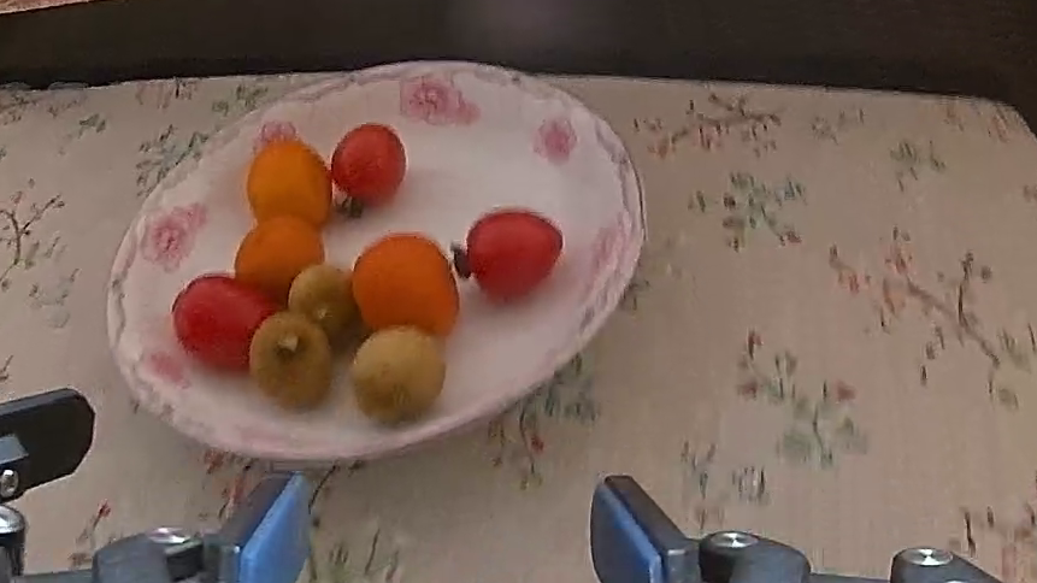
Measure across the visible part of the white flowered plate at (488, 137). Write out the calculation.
True span ≈ 17.8 cm
Opposite edges: (114, 347), (636, 173)
Span in the image = √((636 − 114)² + (347 − 173)²) = 550 px
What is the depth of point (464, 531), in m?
0.247
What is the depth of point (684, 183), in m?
0.323
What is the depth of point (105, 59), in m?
0.454
